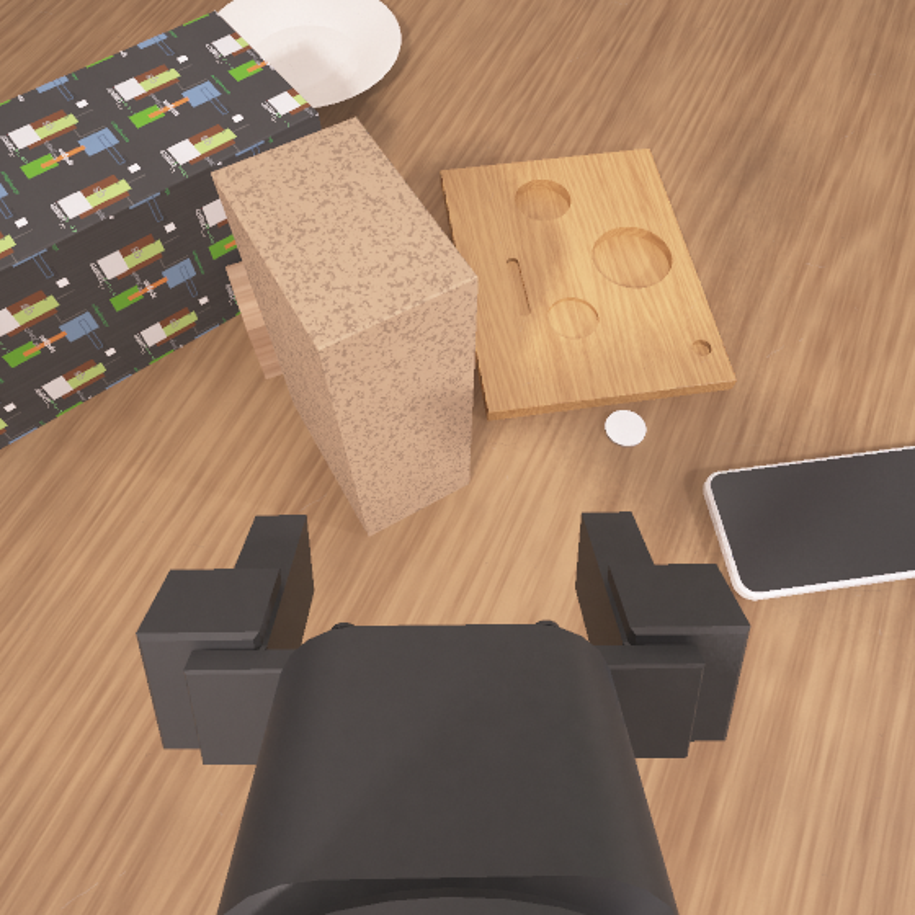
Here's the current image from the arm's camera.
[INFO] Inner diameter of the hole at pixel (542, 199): 36 mm
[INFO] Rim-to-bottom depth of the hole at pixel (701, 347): 4 mm
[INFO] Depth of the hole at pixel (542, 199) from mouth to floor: 8 mm
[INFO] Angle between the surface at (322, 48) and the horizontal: 0°
